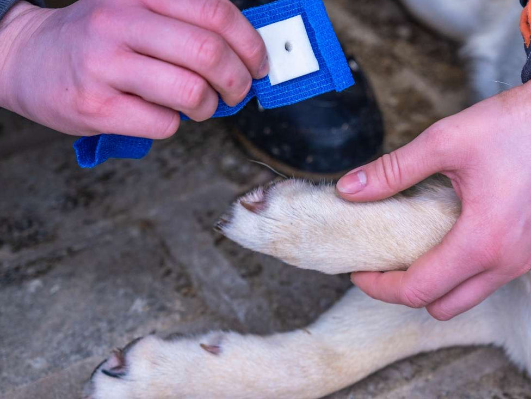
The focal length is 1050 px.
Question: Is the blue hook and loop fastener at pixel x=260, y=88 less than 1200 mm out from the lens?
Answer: yes

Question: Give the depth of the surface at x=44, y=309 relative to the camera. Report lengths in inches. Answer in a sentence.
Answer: Looking through the camera, the surface at x=44, y=309 is about 30.1 in away.

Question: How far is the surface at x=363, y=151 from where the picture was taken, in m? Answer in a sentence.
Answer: The distance between the lens and the surface at x=363, y=151 is 0.924 m.

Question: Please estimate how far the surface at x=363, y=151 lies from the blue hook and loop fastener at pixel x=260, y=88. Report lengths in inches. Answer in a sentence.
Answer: Measured in 3D, the distance from the surface at x=363, y=151 to the blue hook and loop fastener at pixel x=260, y=88 is 11.6 in.

